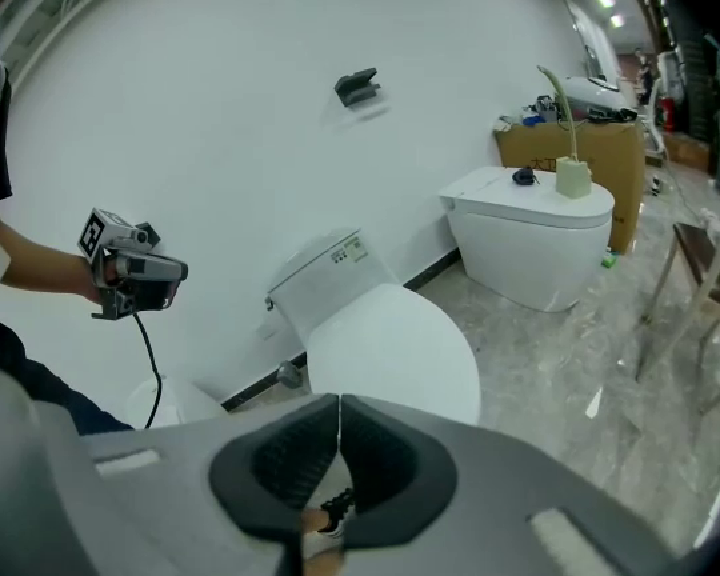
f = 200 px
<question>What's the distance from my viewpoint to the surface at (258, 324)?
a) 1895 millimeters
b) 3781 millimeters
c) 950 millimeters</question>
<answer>c</answer>
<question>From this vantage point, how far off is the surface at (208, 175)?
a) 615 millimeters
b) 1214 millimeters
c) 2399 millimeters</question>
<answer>a</answer>
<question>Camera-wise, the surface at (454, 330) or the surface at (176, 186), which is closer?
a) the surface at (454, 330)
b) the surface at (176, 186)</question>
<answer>a</answer>
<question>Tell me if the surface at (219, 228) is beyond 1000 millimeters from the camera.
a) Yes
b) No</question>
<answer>b</answer>
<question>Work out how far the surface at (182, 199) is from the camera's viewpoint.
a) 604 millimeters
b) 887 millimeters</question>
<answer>a</answer>
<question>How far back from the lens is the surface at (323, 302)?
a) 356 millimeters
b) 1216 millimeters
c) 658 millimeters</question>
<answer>c</answer>
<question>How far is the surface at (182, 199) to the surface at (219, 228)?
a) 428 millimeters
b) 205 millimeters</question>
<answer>b</answer>
